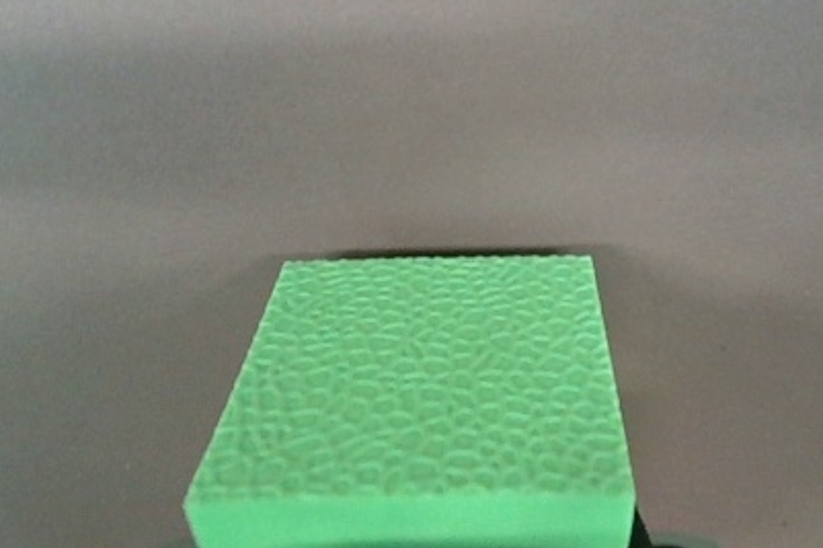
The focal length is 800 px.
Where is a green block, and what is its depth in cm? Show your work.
Position in the image: (409, 505)
Opposite edges: (198, 471), (629, 471)
Apparent span = 629 - 198 = 431 px
Real span: about 5.8 cm
Distance = focal length * real span / apparent span = 800 * 5.8 / 431 = 10.8 cm
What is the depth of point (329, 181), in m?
0.164
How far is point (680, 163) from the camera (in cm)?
16.2
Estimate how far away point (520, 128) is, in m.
0.160
